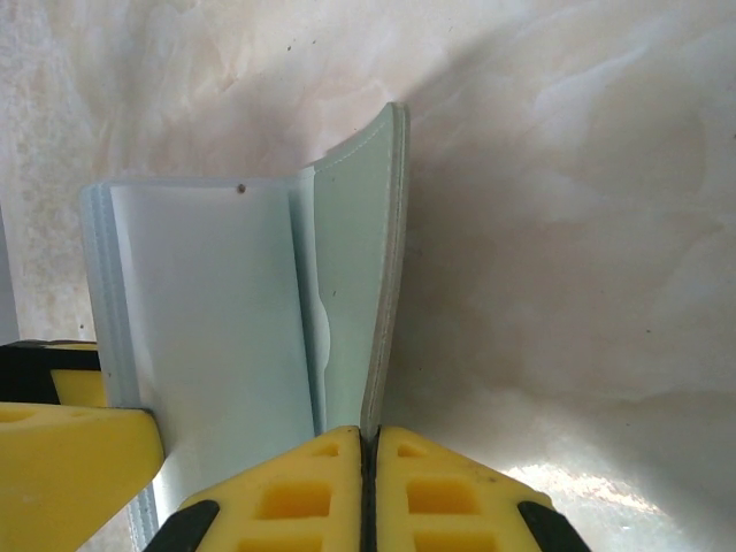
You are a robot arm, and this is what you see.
| which farther the spot at (309, 67) or the spot at (637, 243) | The spot at (309, 67) |
| depth reading for the spot at (342, 268) | 118 mm |
| the spot at (62, 69) distance from lens | 305 mm |
| the spot at (580, 78) range from camera | 90 mm |
| measured distance the spot at (112, 311) to the spot at (681, 200) | 122 mm |
| measured depth of the spot at (112, 311) | 106 mm |
| distance from camera to the spot at (681, 200) | 80 mm |
